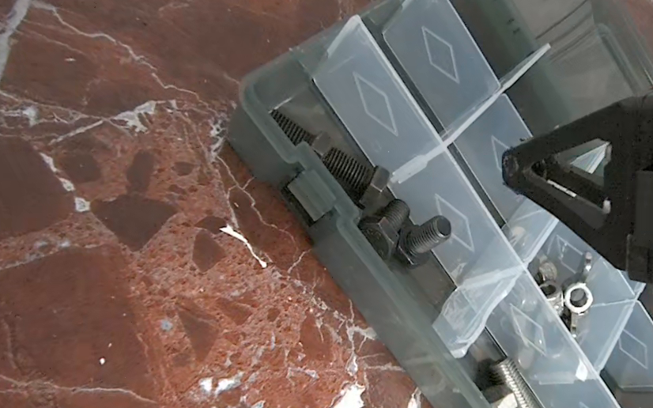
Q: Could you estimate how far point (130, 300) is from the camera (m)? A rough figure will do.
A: Depth: 0.24 meters.
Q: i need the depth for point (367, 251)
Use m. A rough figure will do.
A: Estimated at 0.24 meters.
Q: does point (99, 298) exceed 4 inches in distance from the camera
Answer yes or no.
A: Yes.
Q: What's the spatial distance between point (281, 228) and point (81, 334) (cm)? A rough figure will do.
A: Somewhere around 10 centimeters.
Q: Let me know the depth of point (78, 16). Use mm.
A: Roughly 269 millimeters.
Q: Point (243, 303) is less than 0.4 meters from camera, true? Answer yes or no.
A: Yes.
